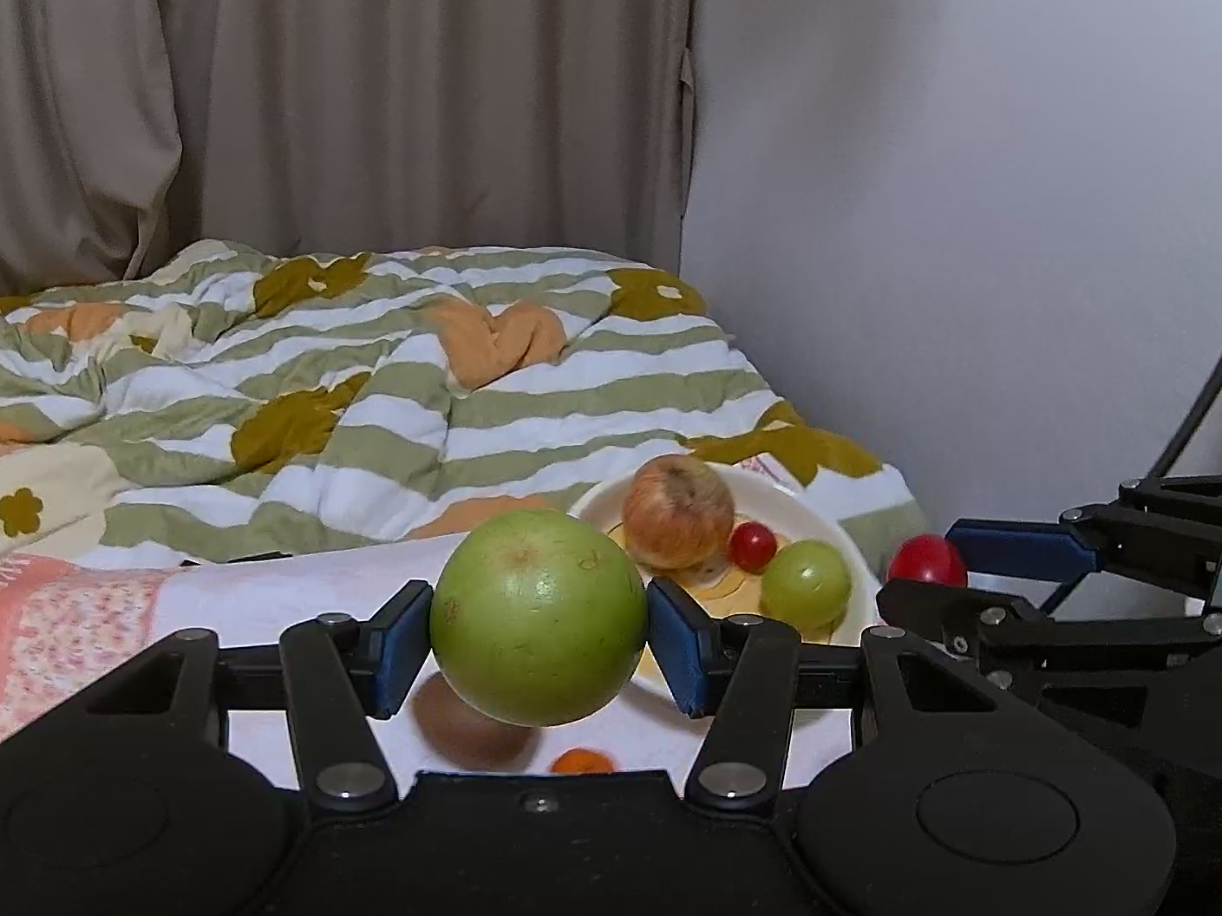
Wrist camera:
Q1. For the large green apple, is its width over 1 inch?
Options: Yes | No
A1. Yes

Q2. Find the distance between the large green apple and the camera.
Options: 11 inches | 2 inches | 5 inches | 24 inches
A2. 5 inches

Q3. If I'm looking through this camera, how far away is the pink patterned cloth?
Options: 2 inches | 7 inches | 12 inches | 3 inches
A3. 12 inches

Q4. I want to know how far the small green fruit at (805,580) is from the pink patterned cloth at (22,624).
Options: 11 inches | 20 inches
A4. 20 inches

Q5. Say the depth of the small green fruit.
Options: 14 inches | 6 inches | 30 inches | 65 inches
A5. 14 inches

